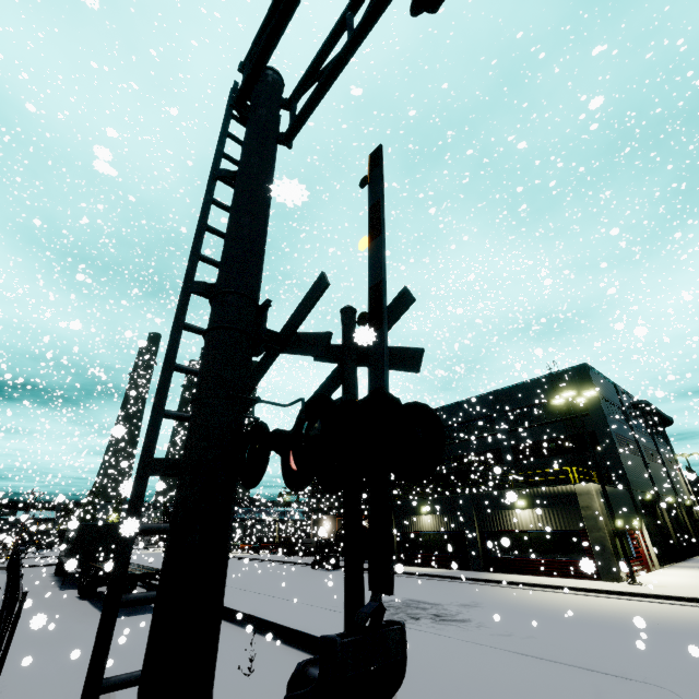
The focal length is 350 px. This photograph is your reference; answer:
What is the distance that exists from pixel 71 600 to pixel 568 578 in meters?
28.1

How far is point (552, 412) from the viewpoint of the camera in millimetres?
30922

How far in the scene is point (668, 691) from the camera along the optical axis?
6.33m

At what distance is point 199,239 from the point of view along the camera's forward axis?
4.11 meters

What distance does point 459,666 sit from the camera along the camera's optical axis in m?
7.67

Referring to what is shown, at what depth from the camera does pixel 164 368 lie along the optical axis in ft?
11.0

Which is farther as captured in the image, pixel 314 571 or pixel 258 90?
pixel 314 571

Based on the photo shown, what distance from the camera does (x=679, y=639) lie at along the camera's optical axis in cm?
1003

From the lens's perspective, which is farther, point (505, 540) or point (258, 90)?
point (505, 540)

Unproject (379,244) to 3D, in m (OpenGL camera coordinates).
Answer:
(0.36, 1.28, -4.23)

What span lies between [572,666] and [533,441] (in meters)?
26.5

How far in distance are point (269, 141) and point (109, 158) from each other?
237 cm

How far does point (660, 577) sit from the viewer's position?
64.3 ft

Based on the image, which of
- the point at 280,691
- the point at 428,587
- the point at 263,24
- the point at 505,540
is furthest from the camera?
the point at 428,587

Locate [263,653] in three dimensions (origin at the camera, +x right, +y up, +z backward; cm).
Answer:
(-252, -895, -1028)

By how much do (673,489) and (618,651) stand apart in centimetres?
3651

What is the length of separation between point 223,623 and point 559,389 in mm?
29970

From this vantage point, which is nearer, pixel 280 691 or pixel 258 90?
pixel 258 90

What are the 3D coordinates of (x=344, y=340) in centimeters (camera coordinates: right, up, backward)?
(-6, 11, -412)

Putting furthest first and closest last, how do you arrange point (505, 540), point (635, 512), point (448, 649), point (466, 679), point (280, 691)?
point (635, 512) > point (448, 649) > point (280, 691) > point (466, 679) > point (505, 540)

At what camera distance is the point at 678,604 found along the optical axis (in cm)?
1413

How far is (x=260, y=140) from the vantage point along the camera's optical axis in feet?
15.1

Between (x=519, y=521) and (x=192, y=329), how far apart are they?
25.9 m
